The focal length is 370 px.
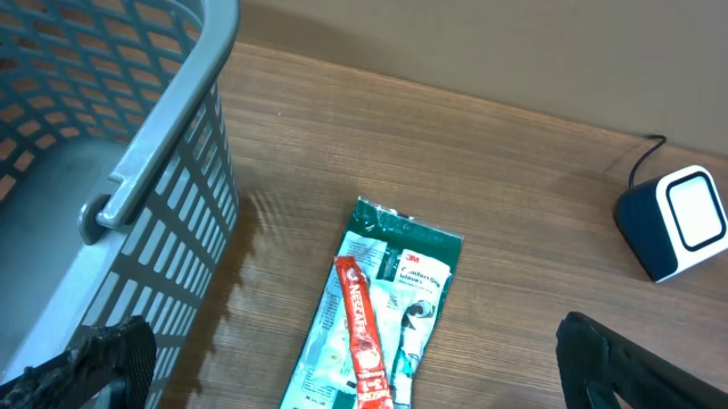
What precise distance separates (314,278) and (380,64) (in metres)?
0.322

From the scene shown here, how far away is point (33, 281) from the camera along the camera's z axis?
379 mm

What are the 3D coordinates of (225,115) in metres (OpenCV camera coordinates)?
(-0.188, -0.121, 0.495)

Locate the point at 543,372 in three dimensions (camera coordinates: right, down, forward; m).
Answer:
(0.199, 0.188, 0.412)

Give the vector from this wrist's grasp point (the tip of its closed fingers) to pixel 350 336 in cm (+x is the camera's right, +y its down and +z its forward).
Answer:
(-1.4, 9.6, 26.9)

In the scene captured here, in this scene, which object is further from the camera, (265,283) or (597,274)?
(597,274)

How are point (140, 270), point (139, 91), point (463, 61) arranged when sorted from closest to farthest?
1. point (140, 270)
2. point (139, 91)
3. point (463, 61)

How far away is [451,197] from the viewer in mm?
484

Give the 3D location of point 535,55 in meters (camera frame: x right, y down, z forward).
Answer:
(0.218, -0.194, 0.472)

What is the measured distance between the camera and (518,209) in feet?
1.599

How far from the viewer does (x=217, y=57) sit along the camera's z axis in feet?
0.604

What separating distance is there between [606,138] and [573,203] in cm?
13.6

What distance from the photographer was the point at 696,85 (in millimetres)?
467

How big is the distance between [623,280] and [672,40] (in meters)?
0.290

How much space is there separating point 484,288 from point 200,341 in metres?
0.323

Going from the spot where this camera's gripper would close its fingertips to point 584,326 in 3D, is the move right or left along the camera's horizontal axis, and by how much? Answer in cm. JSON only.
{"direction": "right", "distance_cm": 5.1}

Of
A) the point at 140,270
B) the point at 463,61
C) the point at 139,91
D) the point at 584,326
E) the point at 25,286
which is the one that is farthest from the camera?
the point at 463,61

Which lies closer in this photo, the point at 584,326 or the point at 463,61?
the point at 584,326

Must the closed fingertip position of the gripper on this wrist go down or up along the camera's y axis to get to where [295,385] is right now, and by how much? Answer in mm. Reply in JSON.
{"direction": "down", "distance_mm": 145}

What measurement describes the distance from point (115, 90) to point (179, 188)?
20.5cm

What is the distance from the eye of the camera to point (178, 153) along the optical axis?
21.6cm

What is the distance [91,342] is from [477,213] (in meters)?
0.454

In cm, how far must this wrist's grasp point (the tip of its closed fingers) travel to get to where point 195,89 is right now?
14.3

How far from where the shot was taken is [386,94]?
0.537 meters

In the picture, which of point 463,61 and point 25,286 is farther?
point 463,61

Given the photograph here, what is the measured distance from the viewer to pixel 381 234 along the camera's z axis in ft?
1.444

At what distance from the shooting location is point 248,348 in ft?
1.274
